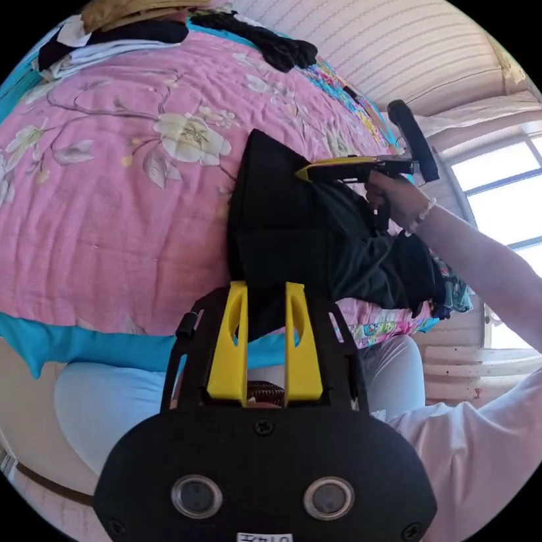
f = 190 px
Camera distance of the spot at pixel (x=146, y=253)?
14.6 cm
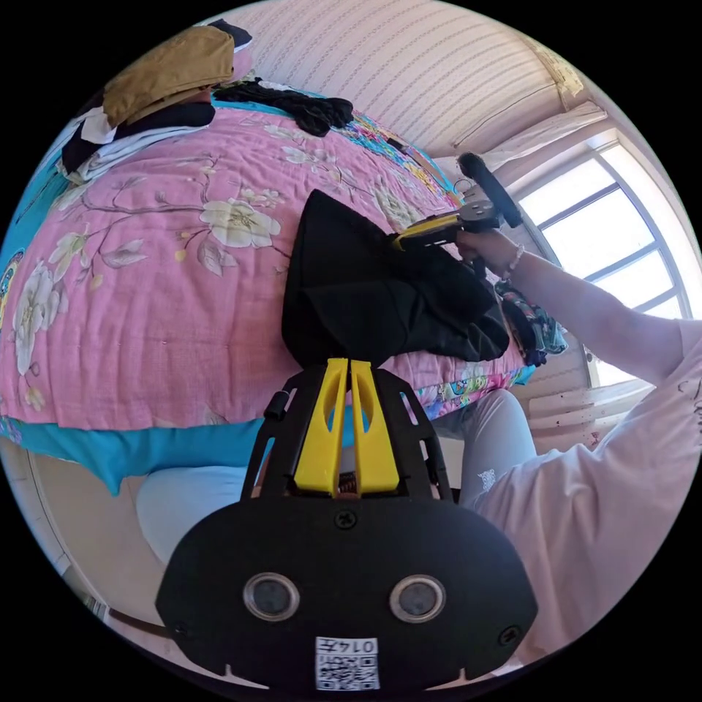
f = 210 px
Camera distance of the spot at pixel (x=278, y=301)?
20.7 cm
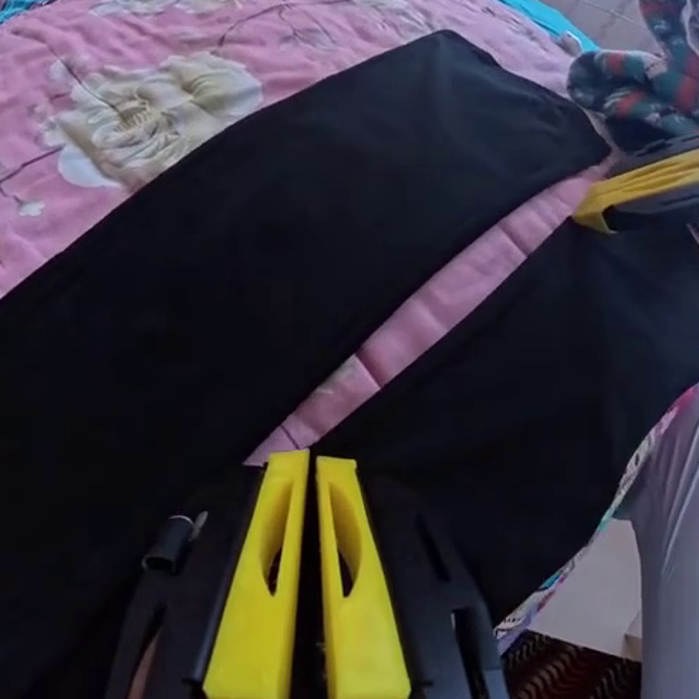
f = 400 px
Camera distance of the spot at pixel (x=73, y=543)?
14.5 cm
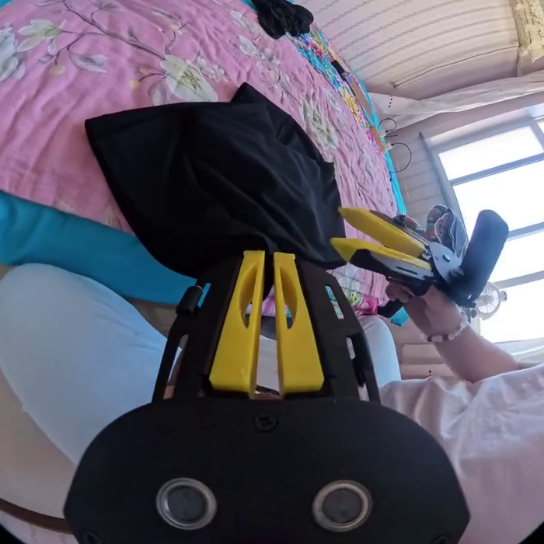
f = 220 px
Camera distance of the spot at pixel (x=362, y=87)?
134.2 cm
